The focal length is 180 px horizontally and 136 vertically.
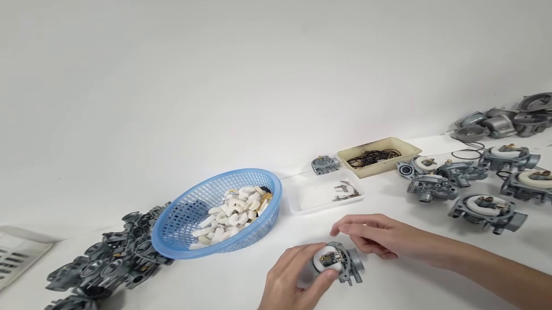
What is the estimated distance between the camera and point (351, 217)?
0.243 meters

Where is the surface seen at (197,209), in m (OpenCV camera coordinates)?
(-0.206, 0.193, 0.481)

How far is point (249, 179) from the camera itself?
488 millimetres

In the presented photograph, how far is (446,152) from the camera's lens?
0.411 m

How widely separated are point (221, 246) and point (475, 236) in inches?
15.93

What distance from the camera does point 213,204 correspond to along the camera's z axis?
0.511m

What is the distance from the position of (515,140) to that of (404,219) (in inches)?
15.58

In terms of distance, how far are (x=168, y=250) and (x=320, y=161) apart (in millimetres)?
397

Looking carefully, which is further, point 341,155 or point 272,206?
point 341,155

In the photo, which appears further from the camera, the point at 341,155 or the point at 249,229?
the point at 341,155

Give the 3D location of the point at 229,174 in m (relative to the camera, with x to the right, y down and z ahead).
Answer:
(-0.126, 0.074, 0.507)

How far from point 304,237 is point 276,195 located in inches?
5.00

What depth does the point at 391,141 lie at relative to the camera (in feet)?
1.603

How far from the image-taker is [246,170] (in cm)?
48.1

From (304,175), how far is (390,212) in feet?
0.874

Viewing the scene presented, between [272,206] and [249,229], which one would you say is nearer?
[249,229]

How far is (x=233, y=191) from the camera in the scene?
51.4 centimetres

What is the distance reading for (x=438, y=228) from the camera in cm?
25.3

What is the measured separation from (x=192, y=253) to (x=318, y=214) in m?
0.244

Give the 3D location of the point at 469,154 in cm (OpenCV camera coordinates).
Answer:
(47.8, -0.3, 38.5)

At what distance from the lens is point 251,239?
32.5 cm
